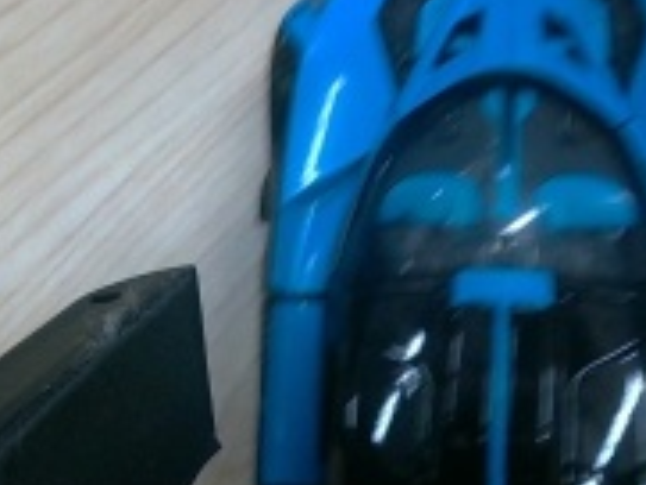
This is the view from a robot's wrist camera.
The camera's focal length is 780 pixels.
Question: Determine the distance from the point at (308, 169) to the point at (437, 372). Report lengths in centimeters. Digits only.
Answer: 3.4

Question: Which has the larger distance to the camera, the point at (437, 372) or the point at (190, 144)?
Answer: point at (190, 144)

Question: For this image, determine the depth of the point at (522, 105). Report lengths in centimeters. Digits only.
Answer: 10.3

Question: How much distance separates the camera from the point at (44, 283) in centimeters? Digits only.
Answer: 14.2

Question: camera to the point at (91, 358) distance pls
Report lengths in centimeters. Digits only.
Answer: 7.9

